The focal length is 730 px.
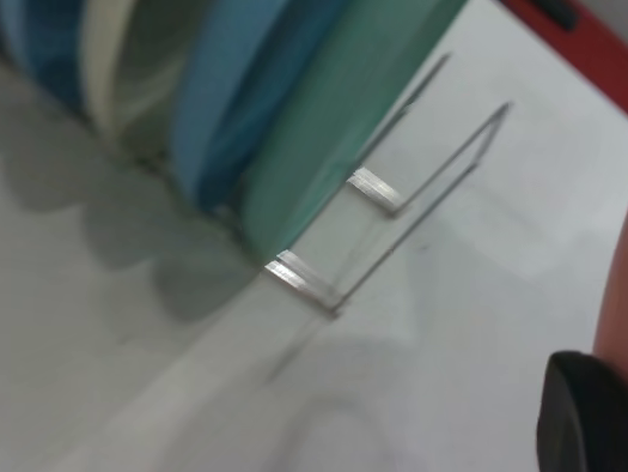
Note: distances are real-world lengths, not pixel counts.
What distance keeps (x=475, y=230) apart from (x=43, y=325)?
0.26 metres

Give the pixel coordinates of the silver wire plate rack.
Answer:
(437, 171)

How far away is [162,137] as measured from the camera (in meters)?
0.31

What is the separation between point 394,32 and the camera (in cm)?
22.3

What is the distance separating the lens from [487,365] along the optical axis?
38.8cm

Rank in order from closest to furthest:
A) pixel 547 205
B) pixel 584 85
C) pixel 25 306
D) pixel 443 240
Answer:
1. pixel 25 306
2. pixel 443 240
3. pixel 547 205
4. pixel 584 85

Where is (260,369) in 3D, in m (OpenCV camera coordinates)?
(-0.023, 0.057, 0.314)

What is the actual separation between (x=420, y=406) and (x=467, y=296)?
84 millimetres

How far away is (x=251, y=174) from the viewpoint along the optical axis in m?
0.28

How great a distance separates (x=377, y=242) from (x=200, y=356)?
13.1cm

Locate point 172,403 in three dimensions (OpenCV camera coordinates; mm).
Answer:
(-55, 65, 286)

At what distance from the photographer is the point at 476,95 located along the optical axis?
1.746 ft

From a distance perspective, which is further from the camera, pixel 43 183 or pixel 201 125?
pixel 43 183

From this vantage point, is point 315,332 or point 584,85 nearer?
point 315,332

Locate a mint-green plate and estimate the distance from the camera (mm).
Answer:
(377, 76), 231 mm

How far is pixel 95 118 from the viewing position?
275 mm

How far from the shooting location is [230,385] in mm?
302

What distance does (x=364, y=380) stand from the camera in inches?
13.40

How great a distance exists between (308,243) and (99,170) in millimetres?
105
